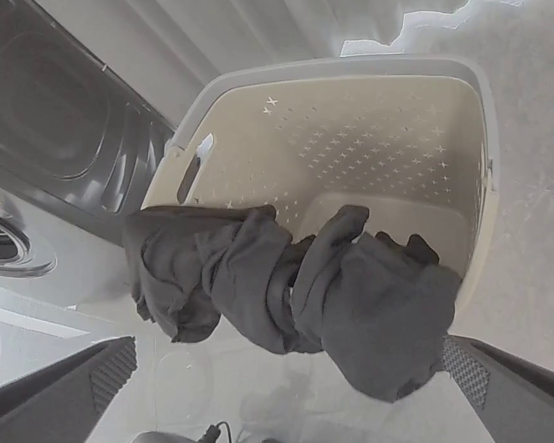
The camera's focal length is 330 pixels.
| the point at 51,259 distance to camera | 662mm |
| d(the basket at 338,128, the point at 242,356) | 479mm |
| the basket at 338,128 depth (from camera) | 460mm |
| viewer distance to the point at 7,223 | 525mm |
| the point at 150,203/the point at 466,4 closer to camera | the point at 150,203 |
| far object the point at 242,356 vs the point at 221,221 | the point at 242,356 |
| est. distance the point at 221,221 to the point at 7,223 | 461mm |
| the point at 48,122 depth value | 517mm |
